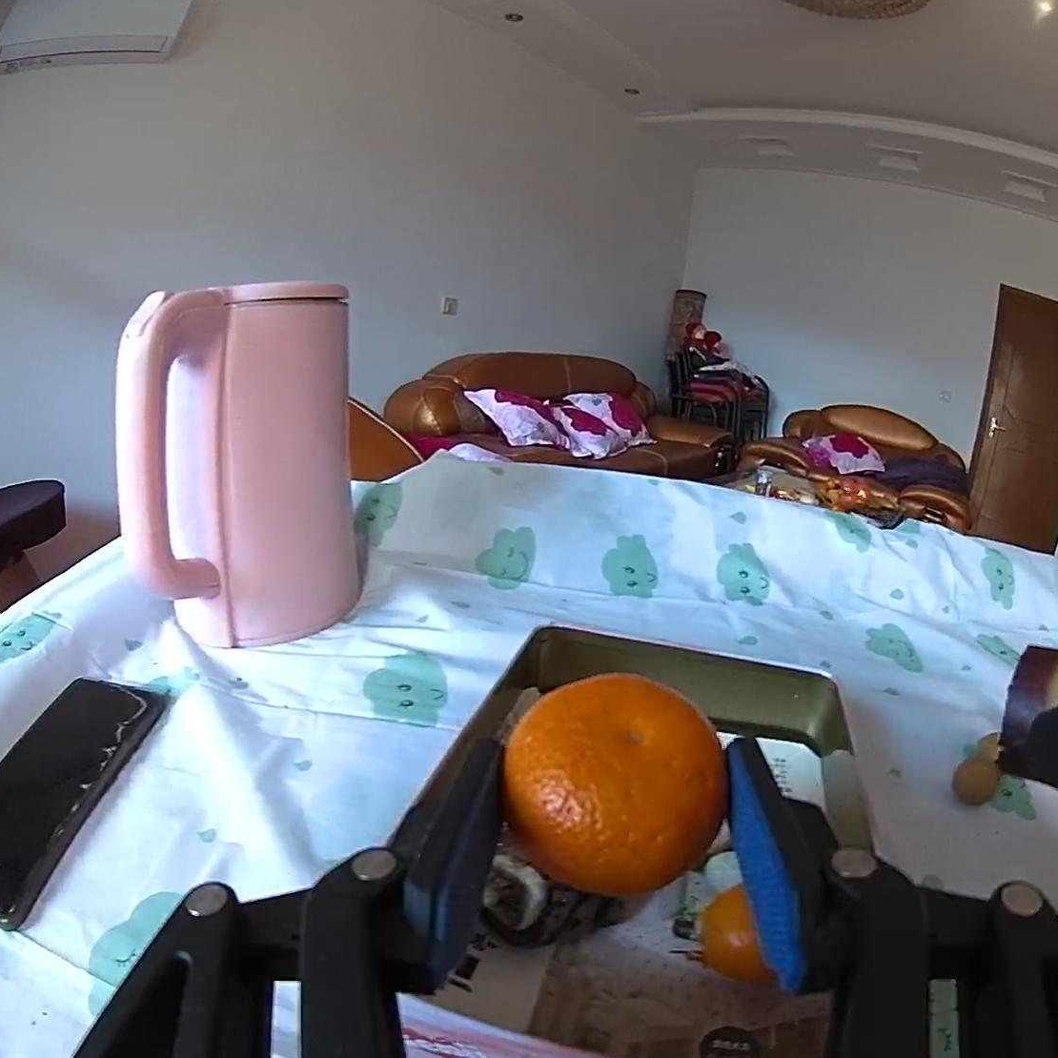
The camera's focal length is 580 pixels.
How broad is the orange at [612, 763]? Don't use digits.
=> forty-two millimetres
